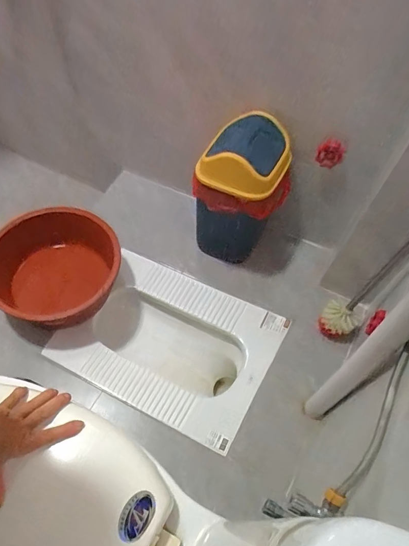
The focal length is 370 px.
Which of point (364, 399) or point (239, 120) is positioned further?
point (239, 120)

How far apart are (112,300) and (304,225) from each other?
2.142 feet

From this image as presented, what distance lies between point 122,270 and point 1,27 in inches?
30.07

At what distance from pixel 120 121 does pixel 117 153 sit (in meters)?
0.098

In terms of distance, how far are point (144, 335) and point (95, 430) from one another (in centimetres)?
69.8

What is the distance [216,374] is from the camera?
1.146 metres

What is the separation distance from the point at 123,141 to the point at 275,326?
32.32 inches

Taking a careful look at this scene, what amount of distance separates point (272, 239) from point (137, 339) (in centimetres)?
57.8

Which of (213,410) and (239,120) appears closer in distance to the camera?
(213,410)

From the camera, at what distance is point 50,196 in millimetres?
1578

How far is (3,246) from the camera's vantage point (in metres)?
1.115

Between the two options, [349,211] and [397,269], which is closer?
[397,269]

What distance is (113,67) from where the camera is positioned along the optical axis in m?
1.272

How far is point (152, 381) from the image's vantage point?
0.962 metres

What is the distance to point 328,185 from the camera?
3.888 ft

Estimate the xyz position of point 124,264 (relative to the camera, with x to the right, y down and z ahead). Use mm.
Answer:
(-257, -16, 1191)

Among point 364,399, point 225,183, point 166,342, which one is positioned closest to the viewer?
point 364,399

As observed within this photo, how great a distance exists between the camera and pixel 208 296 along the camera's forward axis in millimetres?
1168

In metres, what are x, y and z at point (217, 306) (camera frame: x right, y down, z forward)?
(0.036, 0.115, 1.161)

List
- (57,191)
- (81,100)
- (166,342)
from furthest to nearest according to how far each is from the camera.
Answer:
(57,191)
(81,100)
(166,342)

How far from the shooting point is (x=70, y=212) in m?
1.141

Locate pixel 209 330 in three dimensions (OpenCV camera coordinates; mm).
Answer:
(13, 183, 1131)

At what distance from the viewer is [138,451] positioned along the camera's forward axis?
1.500 ft
